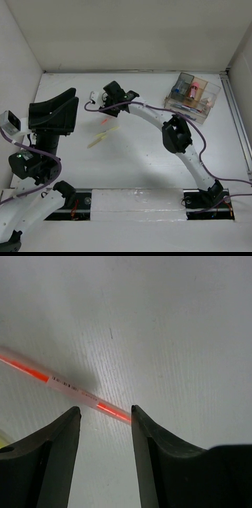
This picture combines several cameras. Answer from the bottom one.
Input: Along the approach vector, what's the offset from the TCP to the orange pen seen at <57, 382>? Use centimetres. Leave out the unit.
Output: 3.3
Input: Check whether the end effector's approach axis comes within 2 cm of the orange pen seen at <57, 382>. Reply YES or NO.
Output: NO
